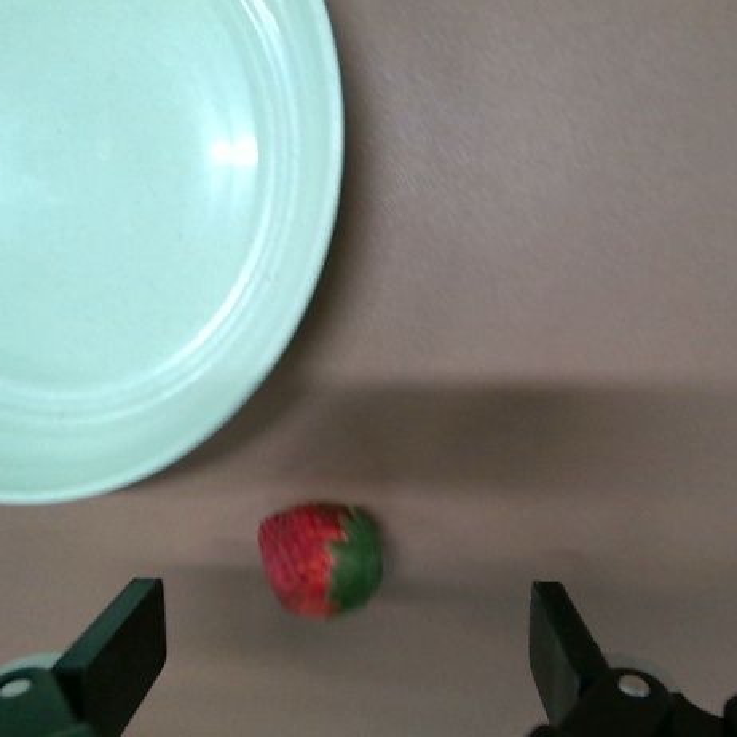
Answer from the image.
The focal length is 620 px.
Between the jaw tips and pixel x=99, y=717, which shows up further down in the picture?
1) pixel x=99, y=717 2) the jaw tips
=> 1
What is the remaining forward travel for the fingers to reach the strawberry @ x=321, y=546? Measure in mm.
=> 6 mm
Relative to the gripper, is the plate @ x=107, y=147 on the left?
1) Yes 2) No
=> 1
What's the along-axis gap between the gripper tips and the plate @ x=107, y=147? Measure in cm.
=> 2.6 cm
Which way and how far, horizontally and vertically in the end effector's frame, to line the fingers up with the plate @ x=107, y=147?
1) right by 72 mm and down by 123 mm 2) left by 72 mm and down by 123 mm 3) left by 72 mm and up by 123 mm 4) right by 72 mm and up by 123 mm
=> 3
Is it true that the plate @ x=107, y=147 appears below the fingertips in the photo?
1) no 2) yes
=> 1
